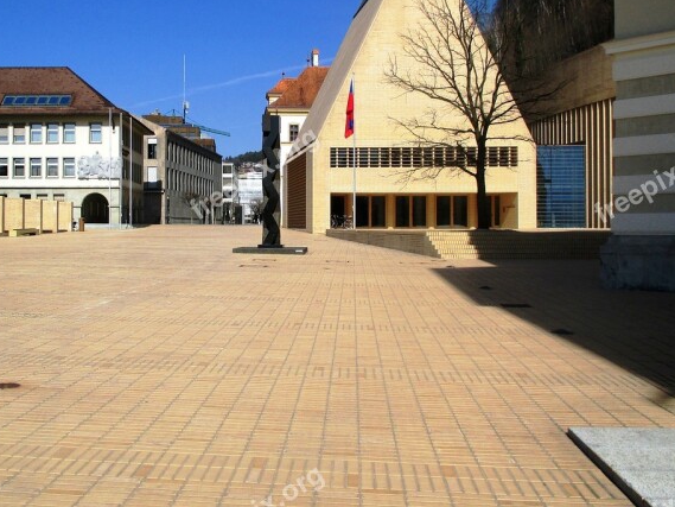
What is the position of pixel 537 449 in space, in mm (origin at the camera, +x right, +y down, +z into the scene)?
(1270, 1241, 5047)

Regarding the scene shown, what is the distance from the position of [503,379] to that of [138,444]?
3399 mm

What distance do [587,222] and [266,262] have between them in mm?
30909

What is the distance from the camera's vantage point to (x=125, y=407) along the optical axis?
576cm

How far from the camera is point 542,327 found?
9872 millimetres

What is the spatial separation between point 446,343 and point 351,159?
39.0 meters

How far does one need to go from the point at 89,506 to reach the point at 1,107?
71.3 meters

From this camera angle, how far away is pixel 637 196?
13314 mm

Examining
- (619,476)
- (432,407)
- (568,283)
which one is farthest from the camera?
(568,283)

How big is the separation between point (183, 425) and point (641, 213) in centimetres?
1025

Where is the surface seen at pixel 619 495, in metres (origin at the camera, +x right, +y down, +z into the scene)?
(1.51, 1.30, 4.30)

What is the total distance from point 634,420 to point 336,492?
253cm

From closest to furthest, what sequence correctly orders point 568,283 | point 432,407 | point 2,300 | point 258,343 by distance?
point 432,407, point 258,343, point 2,300, point 568,283

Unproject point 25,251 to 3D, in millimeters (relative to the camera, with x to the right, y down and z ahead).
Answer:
(-10702, -71, 25782)

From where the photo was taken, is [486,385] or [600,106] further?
[600,106]

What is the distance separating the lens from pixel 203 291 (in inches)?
524

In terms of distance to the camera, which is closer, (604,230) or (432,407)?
(432,407)

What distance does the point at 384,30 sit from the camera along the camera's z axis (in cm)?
4713

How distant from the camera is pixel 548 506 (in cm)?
416

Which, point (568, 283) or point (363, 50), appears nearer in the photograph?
point (568, 283)

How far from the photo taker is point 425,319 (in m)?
10.4

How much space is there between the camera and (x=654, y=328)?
972 cm

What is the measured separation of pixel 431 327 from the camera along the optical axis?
32.0 ft
